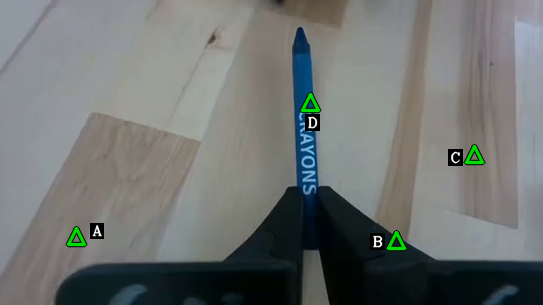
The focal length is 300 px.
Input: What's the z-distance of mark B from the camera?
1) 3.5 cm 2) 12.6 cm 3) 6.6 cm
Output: 3) 6.6 cm
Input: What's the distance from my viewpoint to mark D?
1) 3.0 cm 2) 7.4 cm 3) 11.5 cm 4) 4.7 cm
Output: 3) 11.5 cm
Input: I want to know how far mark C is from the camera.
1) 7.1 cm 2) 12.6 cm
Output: 2) 12.6 cm
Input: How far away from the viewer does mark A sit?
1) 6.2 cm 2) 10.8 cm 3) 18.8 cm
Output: 2) 10.8 cm
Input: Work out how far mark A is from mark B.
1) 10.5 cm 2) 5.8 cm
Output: 1) 10.5 cm
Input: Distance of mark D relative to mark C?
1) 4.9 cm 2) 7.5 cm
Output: 2) 7.5 cm
